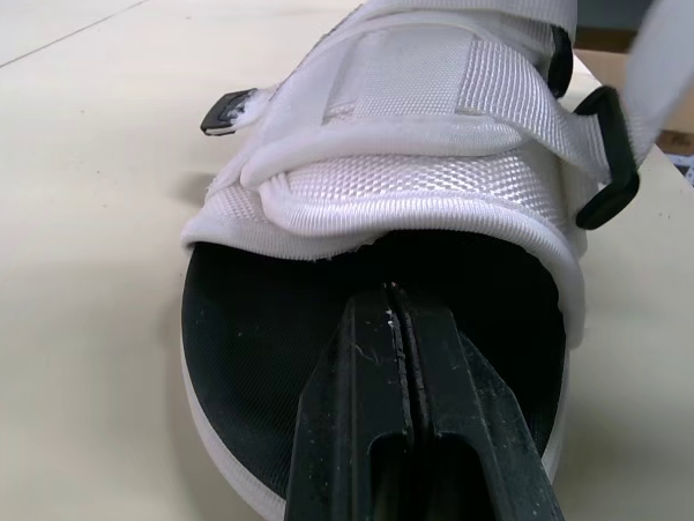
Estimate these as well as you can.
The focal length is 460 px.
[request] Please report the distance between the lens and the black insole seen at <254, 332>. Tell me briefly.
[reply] Estimated at 10.9 centimeters.
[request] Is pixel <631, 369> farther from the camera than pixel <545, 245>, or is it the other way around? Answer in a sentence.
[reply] Pixel <631, 369> is deeper.
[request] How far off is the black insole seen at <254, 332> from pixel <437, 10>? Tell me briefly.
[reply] Approximately 8.7 centimeters.
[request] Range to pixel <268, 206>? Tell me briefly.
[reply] Approximately 9.4 centimeters.
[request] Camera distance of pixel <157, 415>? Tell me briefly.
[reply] Looks like 9.3 centimeters.
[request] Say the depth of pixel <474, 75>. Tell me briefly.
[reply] Roughly 8.5 centimeters from the viewpoint.
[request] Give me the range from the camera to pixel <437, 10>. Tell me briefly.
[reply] Depth: 10.4 centimeters.
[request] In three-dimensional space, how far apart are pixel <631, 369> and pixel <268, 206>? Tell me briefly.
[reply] Best guess: 9.6 centimeters.
